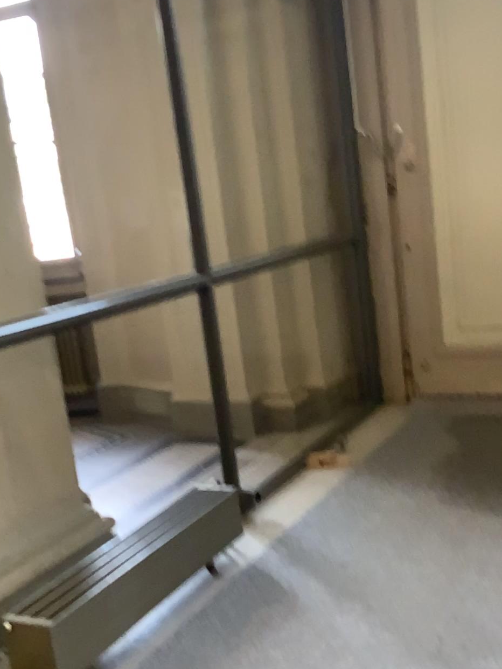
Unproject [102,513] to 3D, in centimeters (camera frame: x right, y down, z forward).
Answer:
(-74, 89, 418)

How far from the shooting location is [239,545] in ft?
11.9

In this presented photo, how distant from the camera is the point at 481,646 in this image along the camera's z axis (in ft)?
8.62

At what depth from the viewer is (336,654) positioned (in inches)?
105

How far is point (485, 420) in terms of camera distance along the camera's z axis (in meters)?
5.01

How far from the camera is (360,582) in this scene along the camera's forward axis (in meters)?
3.15

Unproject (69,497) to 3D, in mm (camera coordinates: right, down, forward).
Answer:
(-767, 688, 3558)

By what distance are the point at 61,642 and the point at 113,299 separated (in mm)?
1295

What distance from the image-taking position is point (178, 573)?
310 cm

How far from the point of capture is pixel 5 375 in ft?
10.7

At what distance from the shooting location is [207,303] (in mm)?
3859

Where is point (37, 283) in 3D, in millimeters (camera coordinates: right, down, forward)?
(-875, -211, 3479)

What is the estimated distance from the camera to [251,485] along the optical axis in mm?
4330
